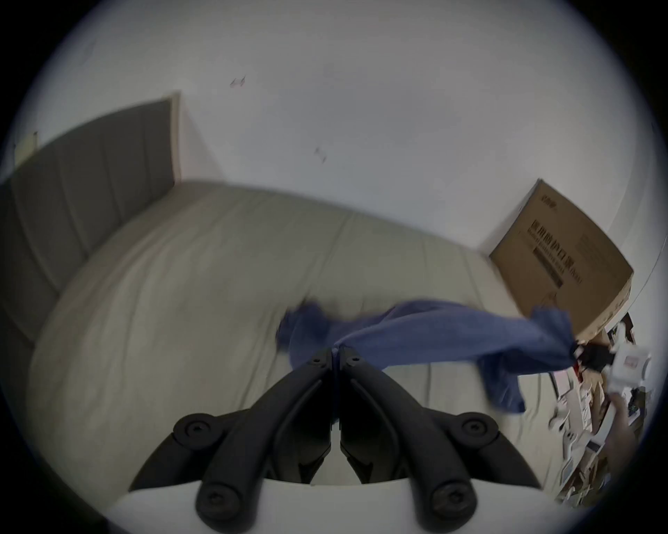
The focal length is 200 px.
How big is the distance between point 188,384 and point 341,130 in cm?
74.4

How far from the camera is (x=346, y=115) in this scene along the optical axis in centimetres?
51.2

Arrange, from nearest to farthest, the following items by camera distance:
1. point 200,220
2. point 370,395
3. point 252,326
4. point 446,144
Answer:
1. point 370,395
2. point 252,326
3. point 200,220
4. point 446,144

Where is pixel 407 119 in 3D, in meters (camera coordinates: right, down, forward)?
(0.240, -0.487, 0.500)

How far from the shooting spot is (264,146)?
59.1cm

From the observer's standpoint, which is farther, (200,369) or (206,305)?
(206,305)

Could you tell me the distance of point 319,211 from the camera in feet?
2.062

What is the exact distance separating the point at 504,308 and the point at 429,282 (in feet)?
1.193

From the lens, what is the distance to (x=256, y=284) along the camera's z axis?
358 mm

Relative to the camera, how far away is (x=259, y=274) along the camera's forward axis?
1.236ft

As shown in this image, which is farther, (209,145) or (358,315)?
(209,145)

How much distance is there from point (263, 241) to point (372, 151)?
18.53 inches

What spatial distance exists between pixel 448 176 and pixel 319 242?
1.832 feet

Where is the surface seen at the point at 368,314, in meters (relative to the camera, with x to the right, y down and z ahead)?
(0.067, 0.090, 0.372)

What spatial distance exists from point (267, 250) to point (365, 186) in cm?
44.9

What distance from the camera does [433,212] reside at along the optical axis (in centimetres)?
72.9

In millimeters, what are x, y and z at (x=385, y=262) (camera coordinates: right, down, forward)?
(137, -15, 514)

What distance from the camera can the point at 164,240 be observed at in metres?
0.367

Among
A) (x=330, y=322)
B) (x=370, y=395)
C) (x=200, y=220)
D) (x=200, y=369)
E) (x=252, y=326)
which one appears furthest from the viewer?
(x=200, y=220)

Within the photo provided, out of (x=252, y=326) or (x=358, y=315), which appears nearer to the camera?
(x=252, y=326)

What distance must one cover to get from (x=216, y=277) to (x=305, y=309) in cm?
18.6

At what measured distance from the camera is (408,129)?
52.4cm

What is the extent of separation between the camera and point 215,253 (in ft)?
1.268
